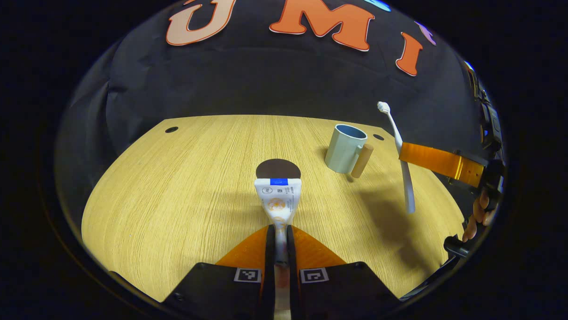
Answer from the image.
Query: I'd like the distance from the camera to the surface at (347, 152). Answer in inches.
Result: Maybe 12.1 in.
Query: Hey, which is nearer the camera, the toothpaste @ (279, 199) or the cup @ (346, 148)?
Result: I'd say the toothpaste.
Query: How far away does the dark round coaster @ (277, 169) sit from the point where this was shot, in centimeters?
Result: Depth: 34.1 cm.
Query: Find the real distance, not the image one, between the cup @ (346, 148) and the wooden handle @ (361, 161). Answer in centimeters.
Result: Estimated: 4.8 cm.
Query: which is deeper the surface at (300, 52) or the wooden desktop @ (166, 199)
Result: The surface at (300, 52).
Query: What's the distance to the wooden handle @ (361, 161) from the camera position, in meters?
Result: That's 0.278 m.
